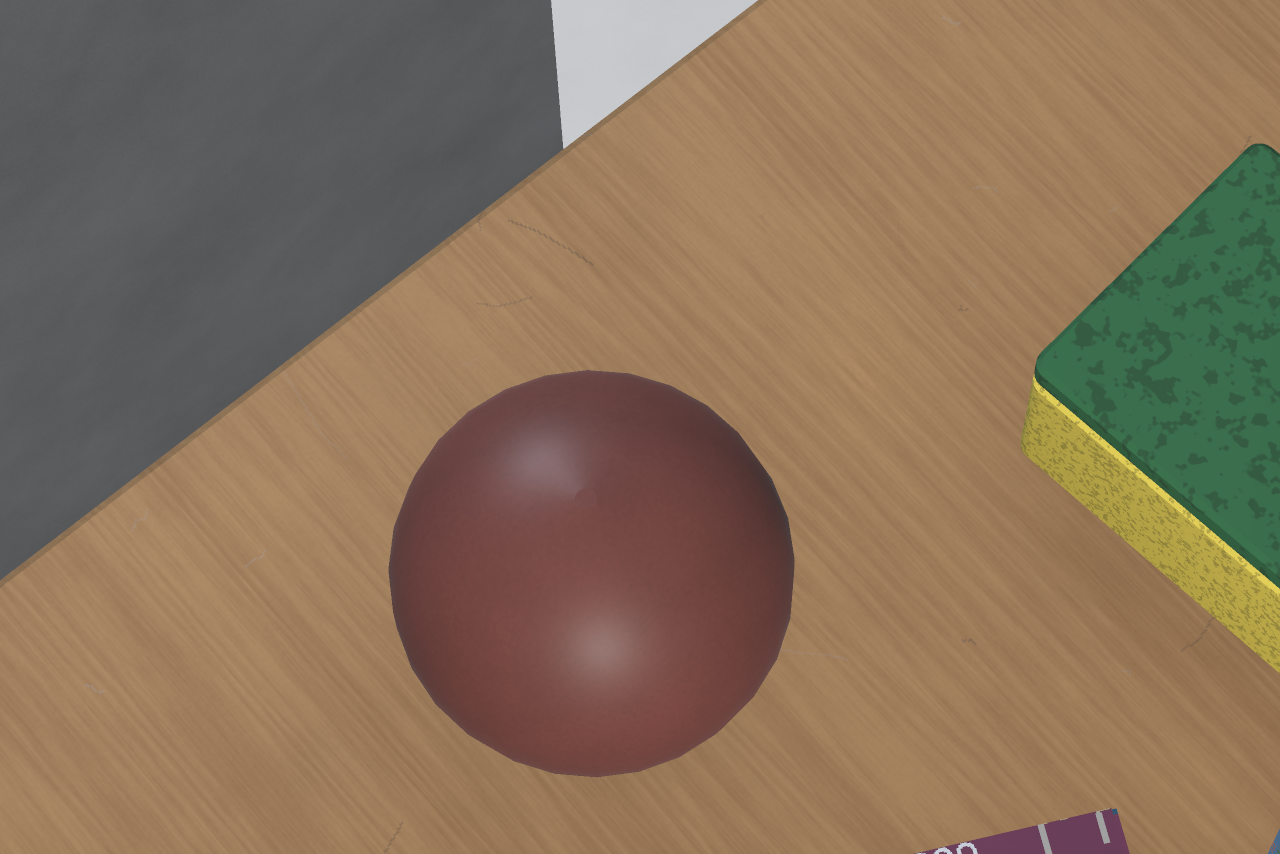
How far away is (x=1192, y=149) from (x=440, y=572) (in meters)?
0.17

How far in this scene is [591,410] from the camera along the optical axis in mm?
604

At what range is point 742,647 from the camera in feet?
1.98

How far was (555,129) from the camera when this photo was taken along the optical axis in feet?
4.24

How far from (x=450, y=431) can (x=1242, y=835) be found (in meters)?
0.15

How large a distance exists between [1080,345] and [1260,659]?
0.07 metres

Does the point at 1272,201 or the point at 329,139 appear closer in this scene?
the point at 1272,201

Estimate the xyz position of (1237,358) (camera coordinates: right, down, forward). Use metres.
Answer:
(0.099, -0.011, 0.631)

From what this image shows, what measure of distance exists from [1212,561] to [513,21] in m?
0.60

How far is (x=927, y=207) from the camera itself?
0.69 metres

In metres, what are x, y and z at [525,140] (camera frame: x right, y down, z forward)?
(-0.039, -0.097, 1.281)

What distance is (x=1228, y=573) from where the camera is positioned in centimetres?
63.3

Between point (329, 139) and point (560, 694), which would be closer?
point (560, 694)

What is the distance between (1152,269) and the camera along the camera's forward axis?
0.64m

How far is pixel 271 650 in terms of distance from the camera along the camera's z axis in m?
0.66

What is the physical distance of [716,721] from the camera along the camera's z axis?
0.61 meters

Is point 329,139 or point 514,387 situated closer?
point 514,387

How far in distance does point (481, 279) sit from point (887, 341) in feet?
0.24

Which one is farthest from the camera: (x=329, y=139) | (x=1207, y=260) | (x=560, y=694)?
(x=329, y=139)

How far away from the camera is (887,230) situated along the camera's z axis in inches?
26.93

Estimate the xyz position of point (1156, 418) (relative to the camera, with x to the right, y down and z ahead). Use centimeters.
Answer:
(8.5, -0.1, 62.7)

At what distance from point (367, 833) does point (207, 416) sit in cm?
63.9

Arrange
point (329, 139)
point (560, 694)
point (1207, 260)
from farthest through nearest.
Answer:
point (329, 139), point (1207, 260), point (560, 694)
